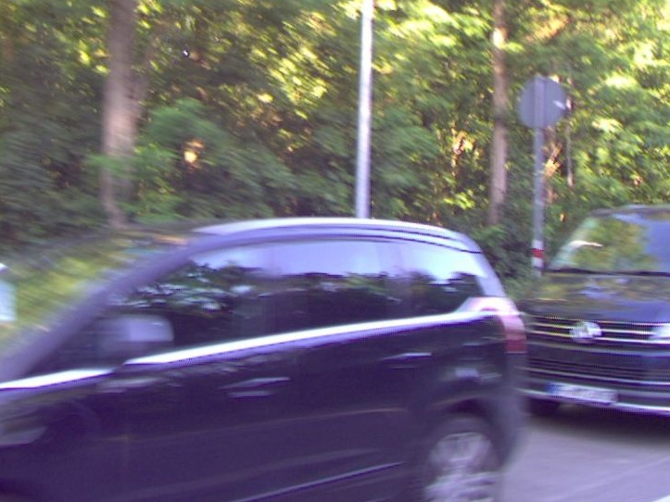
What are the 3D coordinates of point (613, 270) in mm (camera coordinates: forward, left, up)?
(8408, -2330, -165)

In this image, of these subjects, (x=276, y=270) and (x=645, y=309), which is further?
(x=645, y=309)

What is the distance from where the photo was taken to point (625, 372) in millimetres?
7681

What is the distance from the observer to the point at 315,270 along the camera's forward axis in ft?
14.4

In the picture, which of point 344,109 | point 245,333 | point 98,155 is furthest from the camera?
point 344,109

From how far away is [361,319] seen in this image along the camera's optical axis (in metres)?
4.56

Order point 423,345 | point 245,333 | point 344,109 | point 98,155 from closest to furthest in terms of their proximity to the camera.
point 245,333 < point 423,345 < point 98,155 < point 344,109

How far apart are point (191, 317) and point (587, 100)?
17989 mm

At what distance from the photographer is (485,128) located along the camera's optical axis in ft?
77.0

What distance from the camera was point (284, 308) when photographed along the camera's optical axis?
13.9ft

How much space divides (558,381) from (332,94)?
11794 mm

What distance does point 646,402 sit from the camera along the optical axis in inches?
298

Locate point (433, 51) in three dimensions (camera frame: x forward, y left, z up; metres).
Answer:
(16.83, -1.67, 3.41)

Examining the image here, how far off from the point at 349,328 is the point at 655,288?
13.9 ft

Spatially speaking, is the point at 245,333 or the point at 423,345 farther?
the point at 423,345

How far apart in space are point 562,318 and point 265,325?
4.60 metres

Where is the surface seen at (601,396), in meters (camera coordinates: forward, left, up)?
(7.73, -2.05, -1.11)

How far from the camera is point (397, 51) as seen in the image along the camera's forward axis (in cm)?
1536

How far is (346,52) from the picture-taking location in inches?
561

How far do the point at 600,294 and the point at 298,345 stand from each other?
446cm

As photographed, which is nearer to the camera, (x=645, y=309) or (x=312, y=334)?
(x=312, y=334)

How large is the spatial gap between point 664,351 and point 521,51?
1322 cm

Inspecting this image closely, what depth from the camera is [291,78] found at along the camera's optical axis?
15484 millimetres
